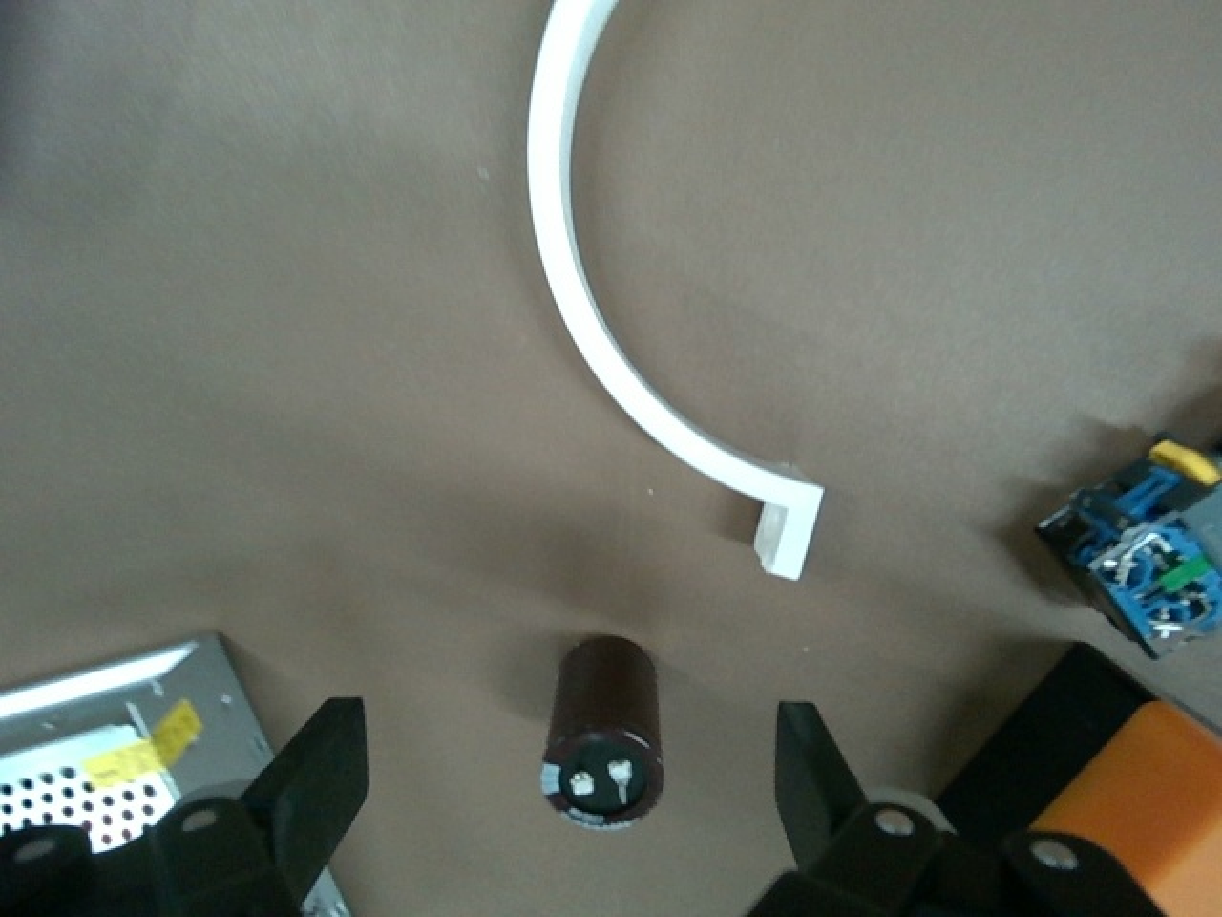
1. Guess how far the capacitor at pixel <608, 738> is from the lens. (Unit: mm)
176 mm
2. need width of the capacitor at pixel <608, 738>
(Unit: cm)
2.7 cm
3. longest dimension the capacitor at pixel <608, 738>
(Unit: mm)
52 mm
